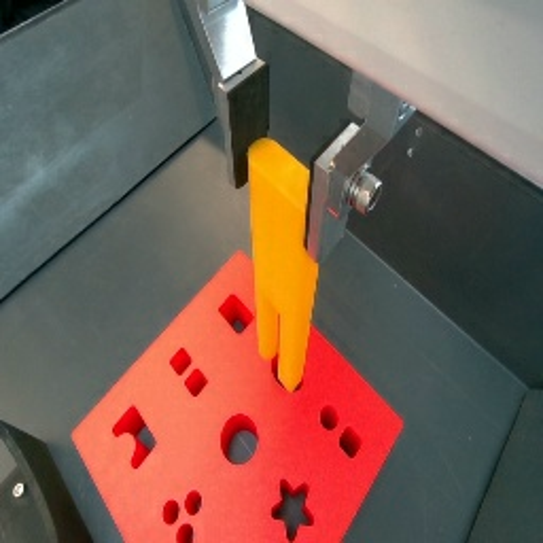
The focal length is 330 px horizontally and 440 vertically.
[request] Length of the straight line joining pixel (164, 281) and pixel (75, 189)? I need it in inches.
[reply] Estimated: 6.8 in.
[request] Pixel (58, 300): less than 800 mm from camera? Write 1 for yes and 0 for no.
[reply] 1
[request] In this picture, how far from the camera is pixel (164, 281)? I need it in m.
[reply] 0.447 m.
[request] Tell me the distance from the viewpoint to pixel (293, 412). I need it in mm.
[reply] Roughly 322 mm from the viewpoint.
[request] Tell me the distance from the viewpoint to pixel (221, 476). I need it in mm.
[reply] Roughly 299 mm.
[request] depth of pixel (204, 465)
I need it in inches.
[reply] Roughly 12.0 in from the viewpoint.
